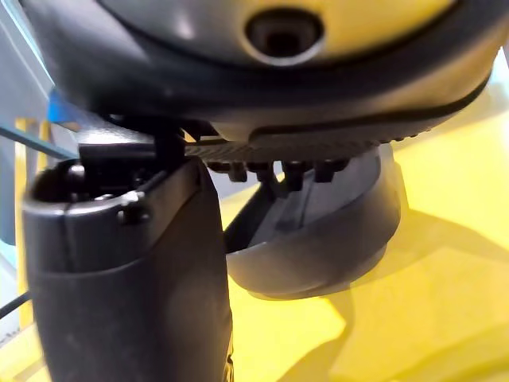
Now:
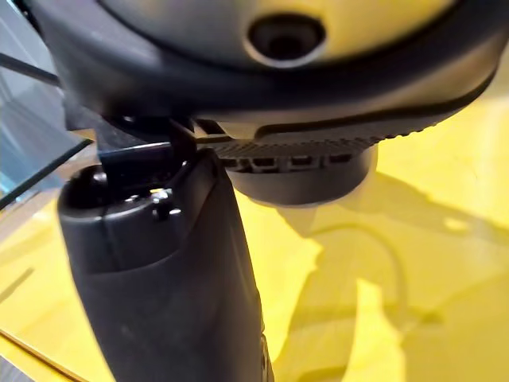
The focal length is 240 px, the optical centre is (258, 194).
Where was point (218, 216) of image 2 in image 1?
on the gripper
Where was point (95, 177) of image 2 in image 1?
on the gripper
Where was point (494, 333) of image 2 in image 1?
out of view
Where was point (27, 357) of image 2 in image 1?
out of view
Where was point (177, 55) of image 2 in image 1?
on the gripper
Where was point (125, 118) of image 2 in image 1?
on the gripper
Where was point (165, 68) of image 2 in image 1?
on the gripper
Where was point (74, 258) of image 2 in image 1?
on the gripper
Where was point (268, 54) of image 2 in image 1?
on the gripper
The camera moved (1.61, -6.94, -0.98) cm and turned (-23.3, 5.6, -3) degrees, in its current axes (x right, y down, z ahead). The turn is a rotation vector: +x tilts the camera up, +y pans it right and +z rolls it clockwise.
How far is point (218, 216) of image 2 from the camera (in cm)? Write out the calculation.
Same point in image 1: it moves with the camera, so can't triangulate
Estimated depth ≈ 6.2 cm
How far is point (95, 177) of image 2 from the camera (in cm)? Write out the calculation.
Same point in image 1: it moves with the camera, so can't triangulate
Estimated depth ≈ 5.6 cm
